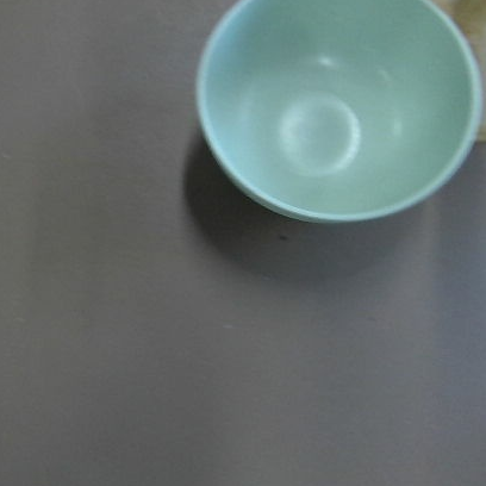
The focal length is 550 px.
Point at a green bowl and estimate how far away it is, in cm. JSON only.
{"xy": [338, 81], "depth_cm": 28.8}
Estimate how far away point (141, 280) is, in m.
0.299
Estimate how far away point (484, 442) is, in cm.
27.9
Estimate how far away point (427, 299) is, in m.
0.294
